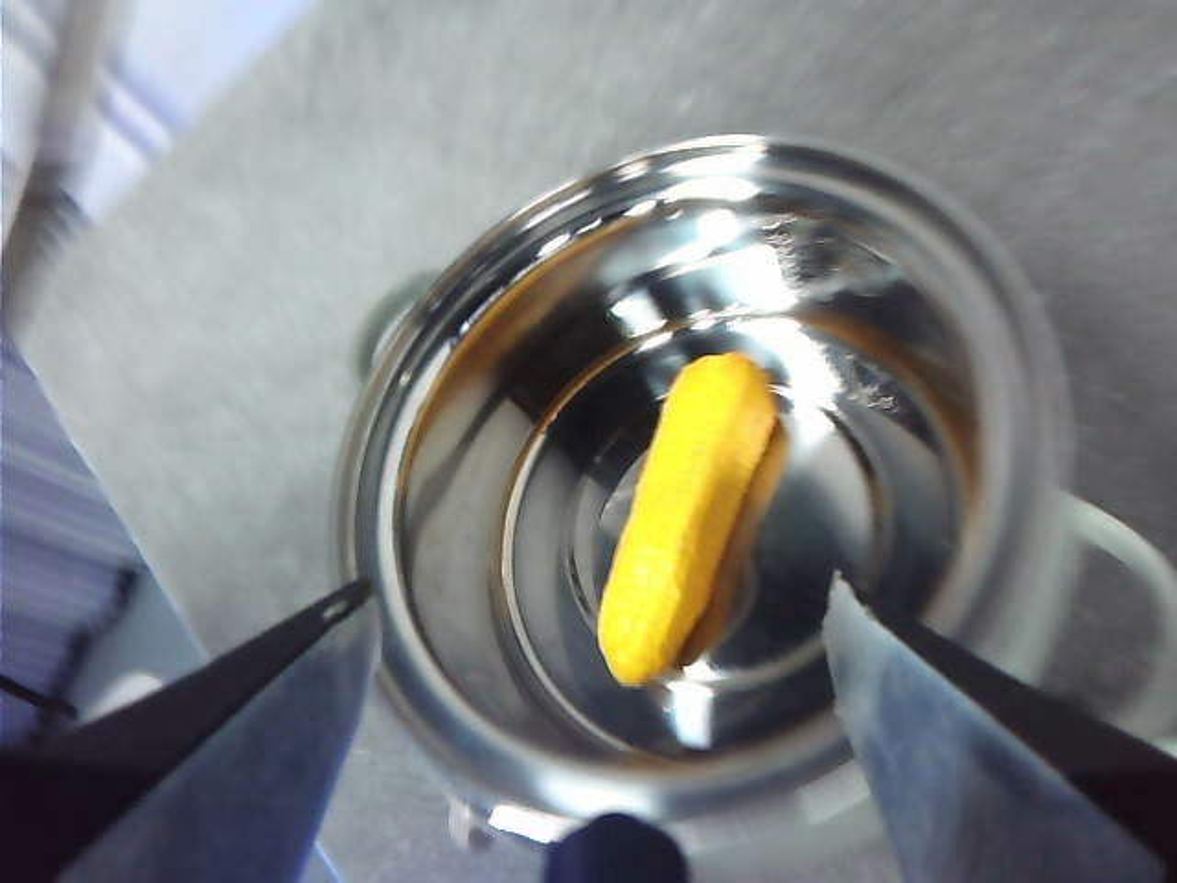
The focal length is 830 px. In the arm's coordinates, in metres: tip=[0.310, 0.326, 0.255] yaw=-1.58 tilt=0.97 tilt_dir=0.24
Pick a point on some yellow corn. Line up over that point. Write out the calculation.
Yellow corn: pixel (690, 517)
Where the gripper would land: (735, 739)
Offset right in the picture ≈ -0.018 m
Offset up in the picture ≈ 0.086 m
Picture right, in the arm's axes = (cos(yaw), sin(yaw)) = (cos(-1.58), sin(-1.58)) = (-0.009, -1.000)
Picture up, in the arm's axes = (-sin(yaw), cos(yaw)) = (1.000, -0.009)
Move = offset right × picture right + offset up × picture up = -0.018 × (-0.009, -1.000) + 0.086 × (1.000, -0.009) = (0.086, 0.017) m
New position = tip + move = (0.310, 0.326) + (0.086, 0.017) = (0.396, 0.343) m
Distance to move = √(0.086² + 0.017²) = 0.088 m
Lined up already (within 0.02 m)? 0.088 ≥ 0.02, so no
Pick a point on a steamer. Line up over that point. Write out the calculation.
Steamer: pixel (425, 368)
Where the gripper would land: (735, 739)
Offset right in the picture ≈ -0.111 m
Offset up in the picture ≈ 0.146 m
Picture right, in the arm's axes = (cos(yaw), sin(yaw)) = (cos(-1.58), sin(-1.58)) = (-0.009, -1.000)
Picture up, in the arm's axes = (-sin(yaw), cos(yaw)) = (1.000, -0.009)
Move = offset right × picture right + offset up × picture up = -0.111 × (-0.009, -1.000) + 0.146 × (1.000, -0.009) = (0.147, 0.110) m
New position = tip + move = (0.310, 0.326) + (0.147, 0.110) = (0.457, 0.436) m
Distance to move = √(0.147² + 0.110²) = 0.184 m
Lined up already (within 0.02 m)? 0.184 ≥ 0.02, so no
